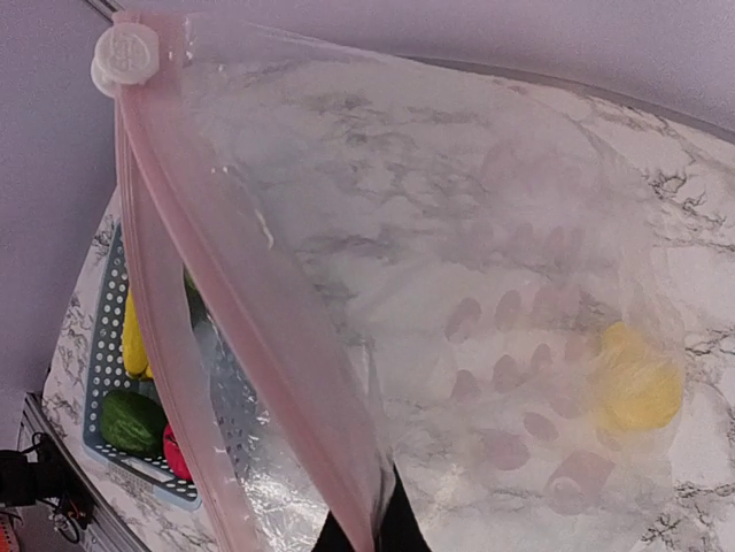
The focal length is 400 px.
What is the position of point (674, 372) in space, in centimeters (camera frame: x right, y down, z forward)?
(26.5, 8.3, 25.1)

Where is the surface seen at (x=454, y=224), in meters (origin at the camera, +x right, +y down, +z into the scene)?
(0.089, -0.044, 0.356)

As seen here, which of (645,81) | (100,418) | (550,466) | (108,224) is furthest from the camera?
(108,224)

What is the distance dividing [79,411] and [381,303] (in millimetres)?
525

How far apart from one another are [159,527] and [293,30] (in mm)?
691

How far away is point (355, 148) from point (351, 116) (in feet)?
0.129

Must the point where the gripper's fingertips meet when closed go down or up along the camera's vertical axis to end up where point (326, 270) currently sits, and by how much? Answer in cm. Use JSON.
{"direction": "up", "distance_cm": 5.3}

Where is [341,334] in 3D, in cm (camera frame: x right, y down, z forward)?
(-1.4, 5.4, 34.4)

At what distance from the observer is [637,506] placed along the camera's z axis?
0.763 ft

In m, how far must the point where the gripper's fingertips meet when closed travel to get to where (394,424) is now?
0.243

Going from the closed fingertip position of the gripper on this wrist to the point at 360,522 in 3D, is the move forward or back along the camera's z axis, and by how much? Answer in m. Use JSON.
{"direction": "back", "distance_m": 0.029}

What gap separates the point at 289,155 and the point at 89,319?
1.456 ft

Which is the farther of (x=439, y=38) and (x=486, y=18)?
(x=439, y=38)

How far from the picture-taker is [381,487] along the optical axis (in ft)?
0.252

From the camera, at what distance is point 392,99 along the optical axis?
1.301 ft

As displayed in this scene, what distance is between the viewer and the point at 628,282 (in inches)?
11.27

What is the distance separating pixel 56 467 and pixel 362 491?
68.7 cm

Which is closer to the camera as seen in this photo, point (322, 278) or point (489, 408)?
point (489, 408)

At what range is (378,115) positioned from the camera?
394mm

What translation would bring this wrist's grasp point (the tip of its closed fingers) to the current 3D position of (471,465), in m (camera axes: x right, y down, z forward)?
(0.094, 0.110, 0.204)

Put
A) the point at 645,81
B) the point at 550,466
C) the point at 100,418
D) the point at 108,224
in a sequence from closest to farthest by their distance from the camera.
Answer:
the point at 550,466 → the point at 645,81 → the point at 100,418 → the point at 108,224

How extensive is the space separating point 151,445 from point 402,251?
1.096ft

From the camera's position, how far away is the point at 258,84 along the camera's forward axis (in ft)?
1.257

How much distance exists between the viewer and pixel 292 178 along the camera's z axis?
1.251ft

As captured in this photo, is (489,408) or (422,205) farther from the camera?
(422,205)

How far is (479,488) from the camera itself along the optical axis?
0.950 feet

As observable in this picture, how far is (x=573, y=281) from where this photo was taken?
308mm
